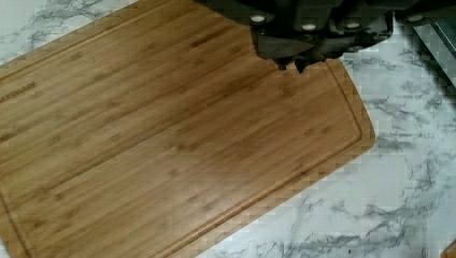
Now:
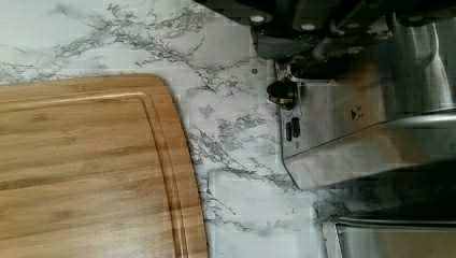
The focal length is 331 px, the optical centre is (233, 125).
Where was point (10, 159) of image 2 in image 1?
[190, 29]
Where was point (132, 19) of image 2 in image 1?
out of view
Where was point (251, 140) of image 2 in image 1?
out of view
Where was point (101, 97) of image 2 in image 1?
out of view
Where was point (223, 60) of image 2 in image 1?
out of view
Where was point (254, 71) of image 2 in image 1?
out of view
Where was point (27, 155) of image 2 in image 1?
[199, 24]
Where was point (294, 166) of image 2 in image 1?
out of view
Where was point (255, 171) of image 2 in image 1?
out of view
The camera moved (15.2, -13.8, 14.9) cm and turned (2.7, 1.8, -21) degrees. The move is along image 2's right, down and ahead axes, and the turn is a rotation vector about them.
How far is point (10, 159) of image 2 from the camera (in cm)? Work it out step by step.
Match in image 1: (190, 29)
Lens distortion: small
Without the rotation = (190, 29) rotated by (-2.7, -1.8, 21) degrees = (214, 34)
Parallax in x = 214 - 10 = 204 px
Pixels from centre = 214 - 233 = -19 px
Depth = (focal length * move right - pixels from centre * move ahead) / parallax = (331 * 15.2 - (-19) * 14.9) / 204 = (5031.2 - (-283.1)) / 204 = 5314.3 / 204 = 26.1 cm
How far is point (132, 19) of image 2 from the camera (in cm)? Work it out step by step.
Match in image 1: out of view, so can't triangulate
Depth by eye ~ 32.3 cm
